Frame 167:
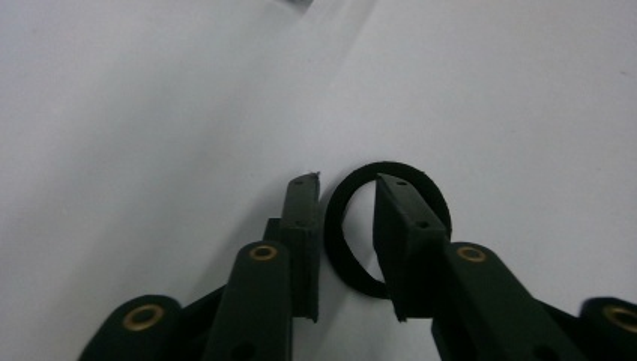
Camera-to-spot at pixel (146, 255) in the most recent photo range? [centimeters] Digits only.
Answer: 10.8
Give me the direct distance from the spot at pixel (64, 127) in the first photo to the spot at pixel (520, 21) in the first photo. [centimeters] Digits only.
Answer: 20.1
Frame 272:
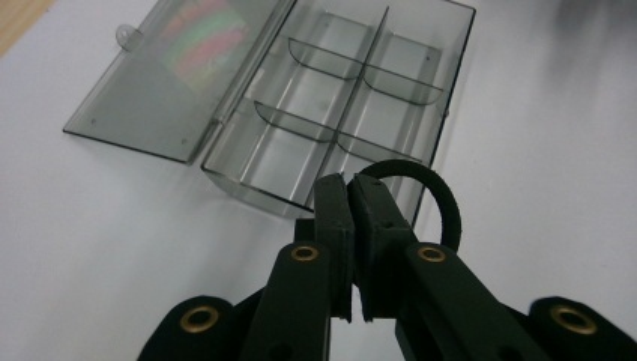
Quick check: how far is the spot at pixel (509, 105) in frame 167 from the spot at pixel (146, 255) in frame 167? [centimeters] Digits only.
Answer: 15.8
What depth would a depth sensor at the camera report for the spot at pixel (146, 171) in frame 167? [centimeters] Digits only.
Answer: 11.4
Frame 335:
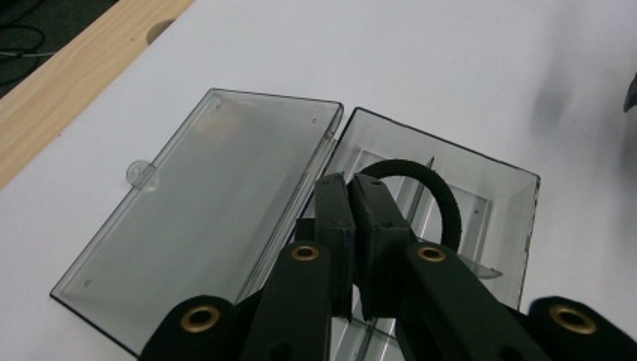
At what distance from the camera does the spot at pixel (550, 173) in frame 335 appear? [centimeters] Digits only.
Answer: 25.2
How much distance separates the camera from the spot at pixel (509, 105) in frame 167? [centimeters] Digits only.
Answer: 14.4
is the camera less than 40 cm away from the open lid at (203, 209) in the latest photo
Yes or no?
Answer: Yes
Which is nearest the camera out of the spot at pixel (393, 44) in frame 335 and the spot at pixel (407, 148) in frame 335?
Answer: spot at pixel (407, 148) in frame 335
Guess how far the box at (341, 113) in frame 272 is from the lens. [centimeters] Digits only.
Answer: 24.1
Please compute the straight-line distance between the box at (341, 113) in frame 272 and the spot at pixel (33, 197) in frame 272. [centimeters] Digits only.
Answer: 22.2
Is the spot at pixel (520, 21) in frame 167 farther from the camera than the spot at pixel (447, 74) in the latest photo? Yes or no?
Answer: No
